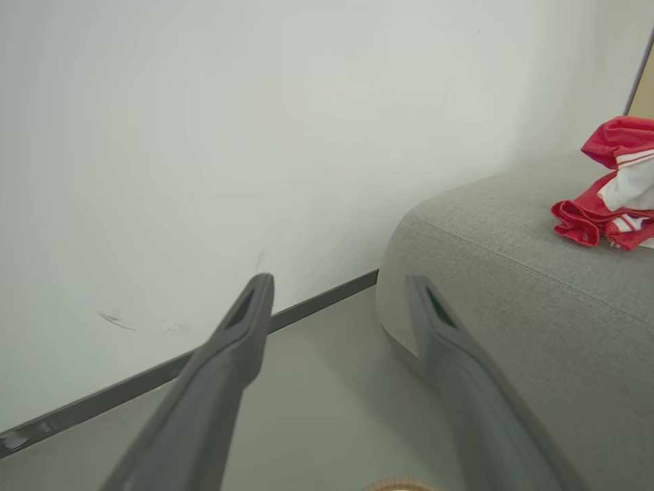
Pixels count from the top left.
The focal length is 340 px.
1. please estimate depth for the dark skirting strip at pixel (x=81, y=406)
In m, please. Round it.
about 0.61 m
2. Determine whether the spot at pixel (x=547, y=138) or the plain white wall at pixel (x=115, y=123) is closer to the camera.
the plain white wall at pixel (x=115, y=123)
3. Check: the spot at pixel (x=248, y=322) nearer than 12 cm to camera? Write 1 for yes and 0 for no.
1
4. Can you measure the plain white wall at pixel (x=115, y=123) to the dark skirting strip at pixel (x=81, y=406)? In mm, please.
about 498 mm
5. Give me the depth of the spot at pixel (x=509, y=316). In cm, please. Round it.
about 40 cm
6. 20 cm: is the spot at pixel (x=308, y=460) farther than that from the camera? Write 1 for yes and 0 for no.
1
